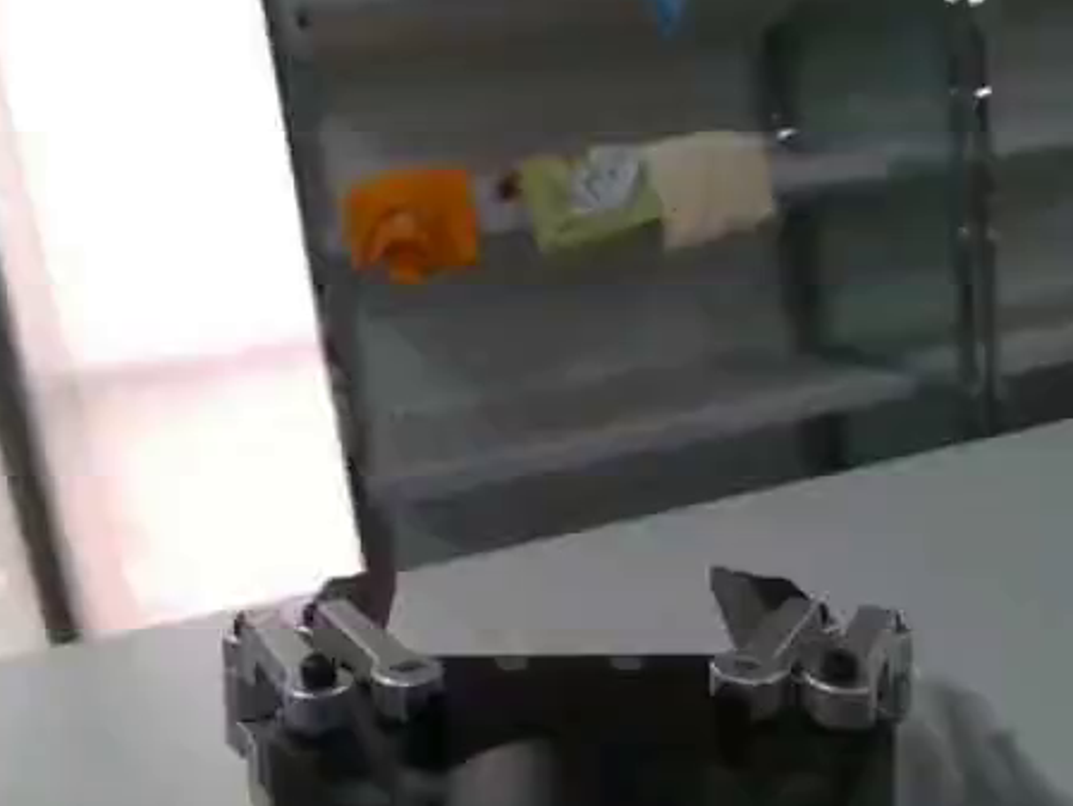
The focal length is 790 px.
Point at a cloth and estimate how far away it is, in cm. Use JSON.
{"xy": [412, 211], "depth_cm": 109.2}
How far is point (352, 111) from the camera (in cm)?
145.0
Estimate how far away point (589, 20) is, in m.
1.34
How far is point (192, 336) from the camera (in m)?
1.63
